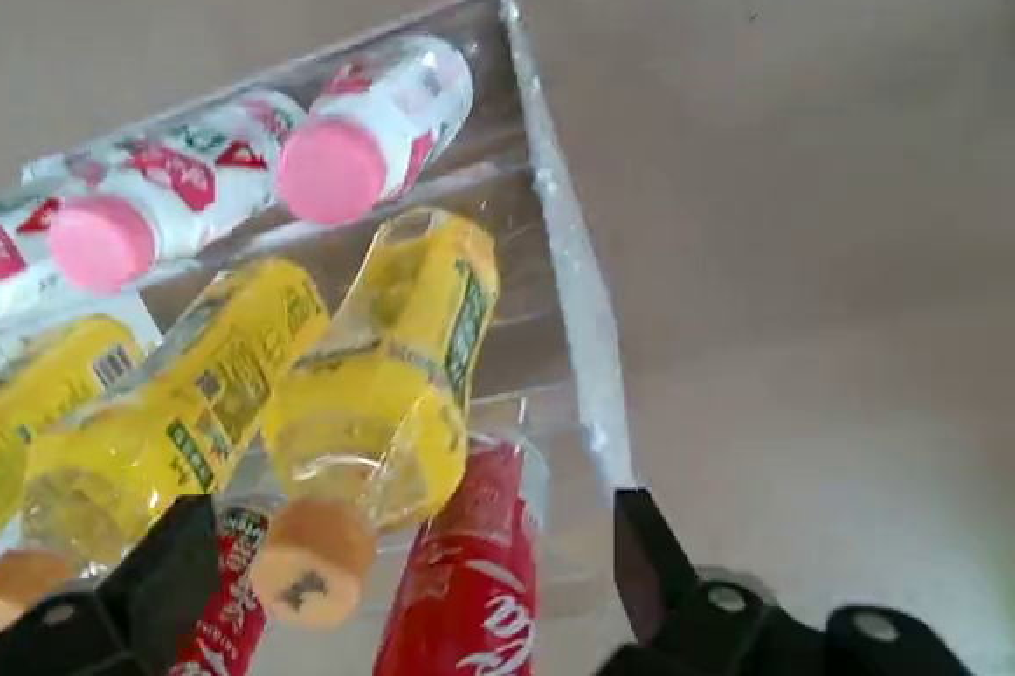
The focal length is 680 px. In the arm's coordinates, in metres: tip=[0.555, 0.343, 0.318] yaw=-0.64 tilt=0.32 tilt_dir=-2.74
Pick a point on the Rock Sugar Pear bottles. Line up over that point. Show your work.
Rock Sugar Pear bottles: at (386, 360)
Going straight down, the gripper lands at: (526, 161)
Offset right in the image ≈ -0.025 m
Offset up in the image ≈ -0.002 m
Image right, in the arm's axes = (cos(yaw), sin(yaw)) = (cos(-0.64), sin(-0.64)) = (0.802, -0.597)
Image up, in the arm's axes = (-sin(yaw), cos(yaw)) = (0.597, 0.802)
Move = offset right × image right + offset up × image up = -0.025 × (0.802, -0.597) + (-0.002) × (0.597, 0.802) = (-0.021, 0.013) m
Target = tip + move = (0.555, 0.343) + (-0.021, 0.013) = (0.534, 0.356) m
Distance to move = √((-0.021)² + 0.013²) = 0.025 m
Lined up to begin with (within 0.02 m)? 0.025 ≥ 0.02, so no
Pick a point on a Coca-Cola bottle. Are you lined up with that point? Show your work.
Coca-Cola bottle: at (467, 579)
Going straight down, the gripper lands at: (526, 161)
Offset right in the image ≈ 0.003 m
Offset up in the image ≈ -0.075 m
Image right, in the arm's axes = (cos(yaw), sin(yaw)) = (cos(-0.64), sin(-0.64)) = (0.802, -0.597)
Image up, in the arm's axes = (-sin(yaw), cos(yaw)) = (0.597, 0.802)
Move = offset right × image right + offset up × image up = 0.003 × (0.802, -0.597) + (-0.075) × (0.597, 0.802) = (-0.042, -0.062) m
Target = tip + move = (0.555, 0.343) + (-0.042, -0.062) = (0.513, 0.281) m
Distance to move = √((-0.042)² + (-0.062)²) = 0.075 m
Lined up (within 0.02 m)? 0.075 ≥ 0.02, so no
